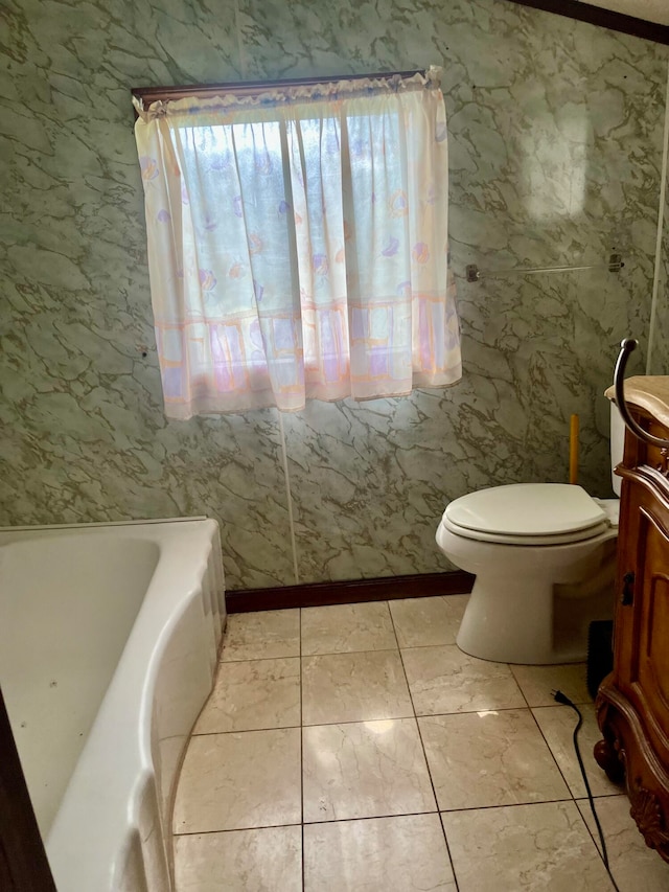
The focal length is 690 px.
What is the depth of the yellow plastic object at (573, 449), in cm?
230.1
